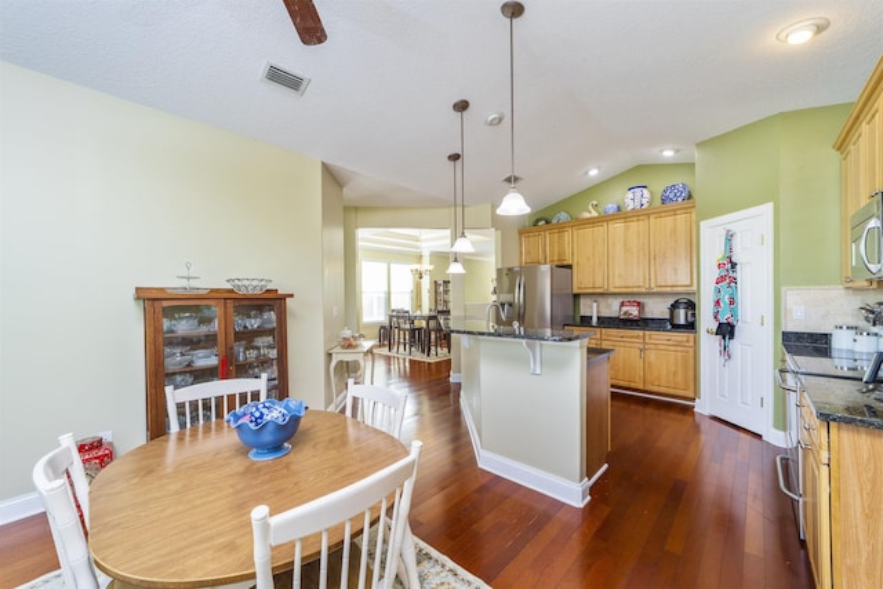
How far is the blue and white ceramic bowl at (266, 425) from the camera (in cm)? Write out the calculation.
Edge pixels: (227, 415), (304, 415)
Actual span: about 30.1 cm
Apparent span = 304 - 227 = 77 px
Focal length: about 340 px
Depth = focal length * actual span / apparent span = 340 * 30.1 / 77 = 132.9 cm
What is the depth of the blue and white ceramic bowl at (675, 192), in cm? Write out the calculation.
Edge pixels: (660, 196), (690, 191)
Actual span: about 38.4 cm
Apparent span = sqrt((690 - 660)^2 + (196 - 191)^2) = 30 px
Depth = focal length * actual span / apparent span = 340 * 38.4 / 30 = 435.2 cm
